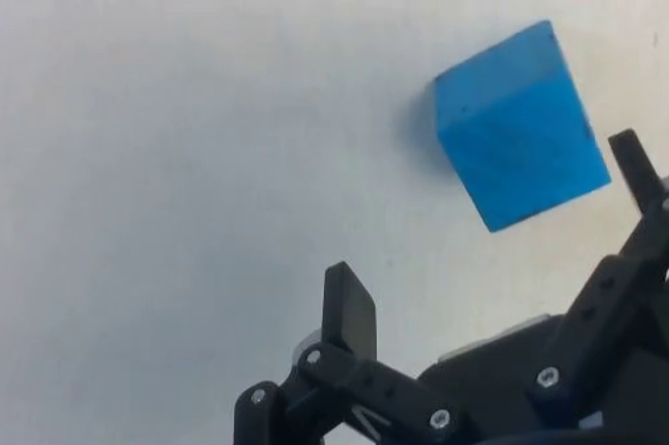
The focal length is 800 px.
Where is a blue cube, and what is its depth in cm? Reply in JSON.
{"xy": [522, 126], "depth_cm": 28.3}
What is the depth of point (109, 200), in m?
0.371
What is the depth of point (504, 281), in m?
0.393
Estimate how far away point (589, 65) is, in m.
0.324
